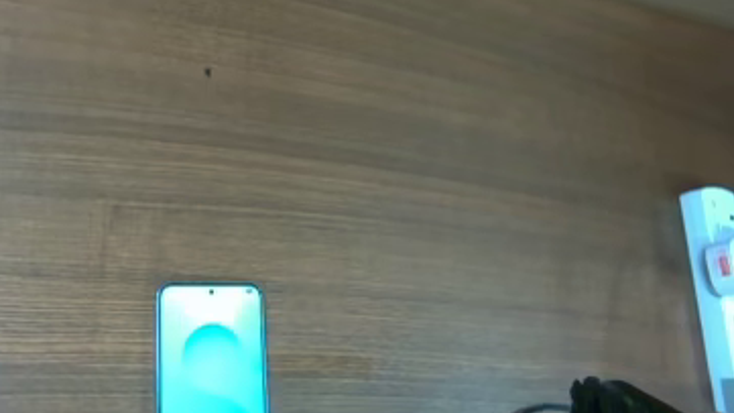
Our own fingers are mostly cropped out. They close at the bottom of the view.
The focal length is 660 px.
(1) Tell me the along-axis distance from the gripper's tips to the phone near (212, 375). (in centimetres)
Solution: That'd be 24.6 cm.
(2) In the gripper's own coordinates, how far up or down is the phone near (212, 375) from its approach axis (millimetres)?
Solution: It's 222 mm down in the gripper's frame.
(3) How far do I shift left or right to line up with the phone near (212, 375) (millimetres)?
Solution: Just about 45 mm left.
